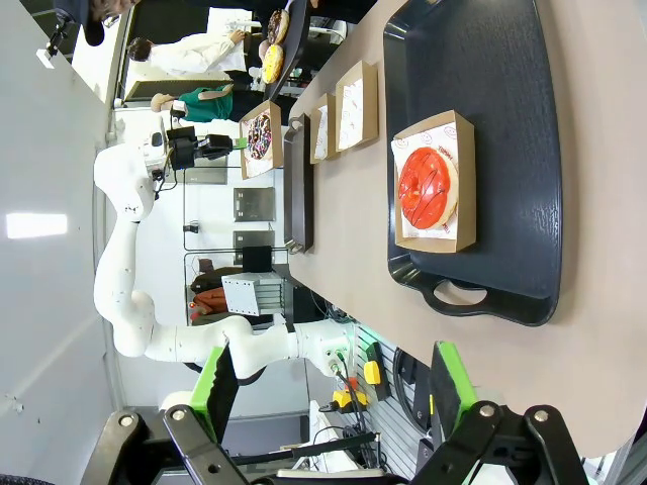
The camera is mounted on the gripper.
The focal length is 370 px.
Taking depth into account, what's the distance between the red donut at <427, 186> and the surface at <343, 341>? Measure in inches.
Around 31.3 in.
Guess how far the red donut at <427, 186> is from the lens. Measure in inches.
I'd say 15.6 in.
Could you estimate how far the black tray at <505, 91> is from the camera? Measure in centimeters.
30.4 cm from the camera.
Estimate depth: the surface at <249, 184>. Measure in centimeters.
The surface at <249, 184> sits about 451.8 cm away.
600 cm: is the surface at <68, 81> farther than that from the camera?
no
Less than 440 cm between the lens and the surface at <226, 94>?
yes
